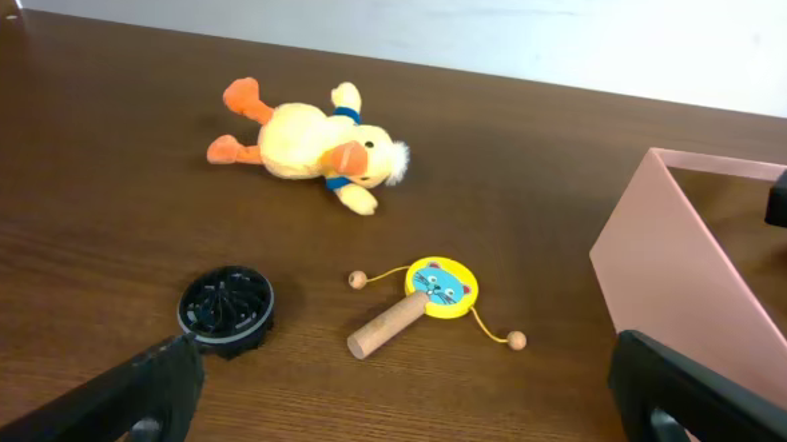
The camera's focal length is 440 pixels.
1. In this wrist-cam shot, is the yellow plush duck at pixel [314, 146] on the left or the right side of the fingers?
It's left for the yellow plush duck at pixel [314, 146].
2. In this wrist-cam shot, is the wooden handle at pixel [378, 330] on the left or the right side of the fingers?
It's left for the wooden handle at pixel [378, 330].
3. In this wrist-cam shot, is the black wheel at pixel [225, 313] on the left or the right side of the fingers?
It's left for the black wheel at pixel [225, 313].
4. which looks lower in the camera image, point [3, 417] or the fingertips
Point [3, 417] is lower in the camera image.
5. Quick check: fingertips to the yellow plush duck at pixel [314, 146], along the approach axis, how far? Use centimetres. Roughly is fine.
The yellow plush duck at pixel [314, 146] is 25 cm ahead.
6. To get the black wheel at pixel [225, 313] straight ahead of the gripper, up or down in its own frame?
In the gripper's frame, pointing straight at the black wheel at pixel [225, 313] requires the gripper to move down.
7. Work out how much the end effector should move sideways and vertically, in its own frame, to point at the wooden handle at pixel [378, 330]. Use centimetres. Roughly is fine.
In the gripper's own frame, pointing the fingers straight at the wooden handle at pixel [378, 330] calls for a shift of 2 cm left and 10 cm down.
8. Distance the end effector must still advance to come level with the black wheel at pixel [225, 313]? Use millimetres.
117 mm along the approach axis.
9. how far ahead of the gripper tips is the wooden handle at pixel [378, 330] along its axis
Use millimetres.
122 mm forward.
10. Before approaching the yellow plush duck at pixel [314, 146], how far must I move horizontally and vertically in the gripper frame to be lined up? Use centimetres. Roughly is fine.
The in-plane displacement from the gripper axis to the yellow plush duck at pixel [314, 146] amounts to 7 cm left and 4 cm down.
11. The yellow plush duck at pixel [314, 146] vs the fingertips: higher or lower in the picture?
In the picture, the yellow plush duck at pixel [314, 146] appears higher than the fingertips.
